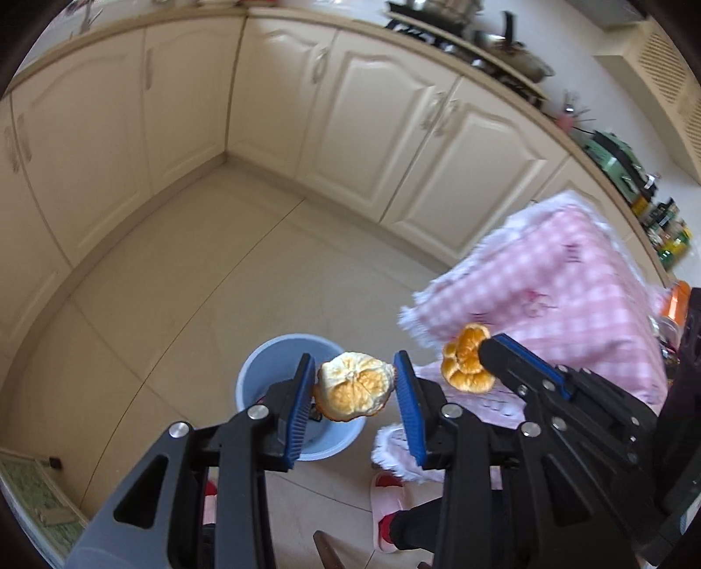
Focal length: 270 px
| pink slipper pixel | (386,495) |
| the spot at (493,355) distance from lens | 0.13 m. |
| camera depth of the spot at (165,254) | 0.77 m. |
| tiled floor pixel | (197,285) |
| farther from lens, the spot at (498,187) or the orange peel located at (355,388) | The spot at (498,187). |
| pink checked cloth pixel | (561,285) |
